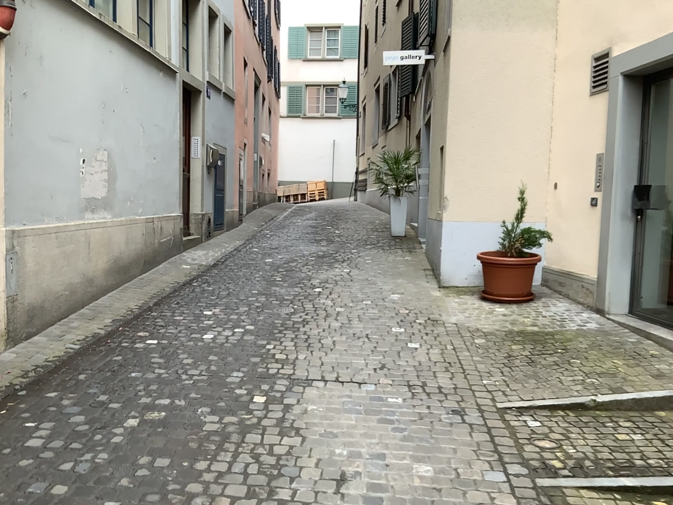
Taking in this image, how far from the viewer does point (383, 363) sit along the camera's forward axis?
4.52 m

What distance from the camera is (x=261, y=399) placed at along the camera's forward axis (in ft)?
12.4

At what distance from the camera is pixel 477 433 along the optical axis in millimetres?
3474

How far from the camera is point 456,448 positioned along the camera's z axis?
3.28 metres

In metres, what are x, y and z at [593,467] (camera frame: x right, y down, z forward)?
(1.23, 1.03, 3.16)

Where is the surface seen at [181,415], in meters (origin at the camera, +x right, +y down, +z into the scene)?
(-0.85, 0.90, 3.56)

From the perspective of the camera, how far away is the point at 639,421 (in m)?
3.76

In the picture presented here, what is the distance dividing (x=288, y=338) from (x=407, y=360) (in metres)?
0.95

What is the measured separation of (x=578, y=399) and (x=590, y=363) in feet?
2.87

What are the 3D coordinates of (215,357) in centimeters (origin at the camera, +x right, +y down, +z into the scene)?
(-85, 74, 454)

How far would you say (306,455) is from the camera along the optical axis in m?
3.13

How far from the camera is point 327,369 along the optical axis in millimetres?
4343

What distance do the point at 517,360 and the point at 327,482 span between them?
2300mm

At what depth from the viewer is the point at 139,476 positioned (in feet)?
9.39

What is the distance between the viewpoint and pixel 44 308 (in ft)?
16.0
